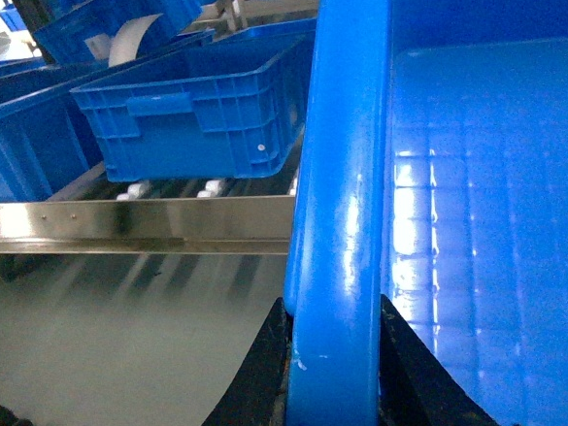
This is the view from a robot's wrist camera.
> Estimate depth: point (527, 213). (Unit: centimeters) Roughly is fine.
Approx. 22 cm.
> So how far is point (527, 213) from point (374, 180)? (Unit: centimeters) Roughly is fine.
Approx. 18 cm.
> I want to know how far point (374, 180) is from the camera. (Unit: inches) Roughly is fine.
Approx. 3 in.
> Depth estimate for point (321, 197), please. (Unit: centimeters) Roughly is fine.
Approx. 8 cm.
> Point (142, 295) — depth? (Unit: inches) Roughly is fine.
Approx. 40 in.
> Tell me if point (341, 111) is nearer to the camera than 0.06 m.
No.
